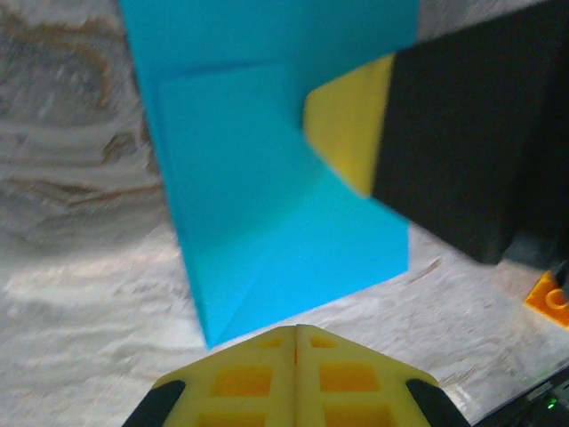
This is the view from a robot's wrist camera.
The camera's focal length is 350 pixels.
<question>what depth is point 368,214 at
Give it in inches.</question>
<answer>Around 5.9 in.</answer>
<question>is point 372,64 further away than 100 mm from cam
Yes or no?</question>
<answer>no</answer>
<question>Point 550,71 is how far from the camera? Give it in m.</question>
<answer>0.065 m or so.</answer>
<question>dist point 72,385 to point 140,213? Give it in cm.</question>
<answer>approx 6.6 cm</answer>
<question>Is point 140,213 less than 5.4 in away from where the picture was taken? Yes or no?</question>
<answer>yes</answer>
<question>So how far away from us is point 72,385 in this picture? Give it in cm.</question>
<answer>Roughly 11.6 cm.</answer>
